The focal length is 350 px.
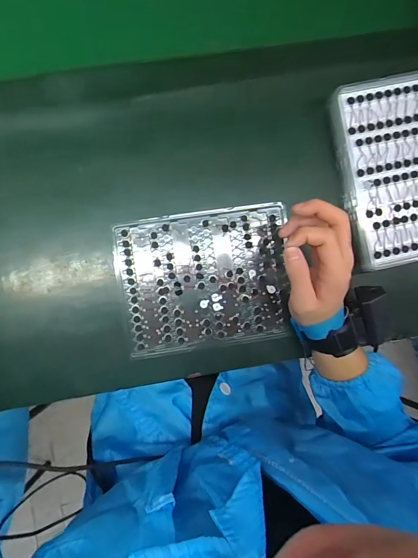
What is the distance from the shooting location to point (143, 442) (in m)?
0.516

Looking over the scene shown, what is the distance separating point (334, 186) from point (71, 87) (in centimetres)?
35.0

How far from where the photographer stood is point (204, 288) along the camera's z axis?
17.53 inches

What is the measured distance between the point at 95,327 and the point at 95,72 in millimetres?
310

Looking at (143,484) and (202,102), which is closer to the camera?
(143,484)

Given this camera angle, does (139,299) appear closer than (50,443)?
Yes

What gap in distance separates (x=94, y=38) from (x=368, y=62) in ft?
1.163

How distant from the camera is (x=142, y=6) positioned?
17.81 inches

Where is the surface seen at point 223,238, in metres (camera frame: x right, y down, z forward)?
(0.018, -0.051, 0.448)

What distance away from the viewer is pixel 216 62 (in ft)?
1.375

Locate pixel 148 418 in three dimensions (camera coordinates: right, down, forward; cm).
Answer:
(-9.0, 20.6, 52.6)

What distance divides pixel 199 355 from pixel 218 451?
121 millimetres

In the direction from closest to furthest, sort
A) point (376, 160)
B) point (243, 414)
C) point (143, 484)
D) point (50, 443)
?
1. point (143, 484)
2. point (376, 160)
3. point (243, 414)
4. point (50, 443)

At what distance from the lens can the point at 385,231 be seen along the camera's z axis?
435mm

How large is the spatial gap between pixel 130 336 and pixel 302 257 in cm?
22.6

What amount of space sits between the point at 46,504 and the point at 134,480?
104.5cm

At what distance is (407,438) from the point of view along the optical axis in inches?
16.33

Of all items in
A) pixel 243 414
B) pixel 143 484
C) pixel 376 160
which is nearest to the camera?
pixel 143 484

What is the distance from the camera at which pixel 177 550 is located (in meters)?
0.216

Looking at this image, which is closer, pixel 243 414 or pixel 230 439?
pixel 230 439

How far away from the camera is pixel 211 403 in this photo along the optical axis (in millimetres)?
532

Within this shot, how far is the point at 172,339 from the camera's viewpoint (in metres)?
0.442

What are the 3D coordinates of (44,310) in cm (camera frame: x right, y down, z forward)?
(-22.2, 4.3, 47.8)
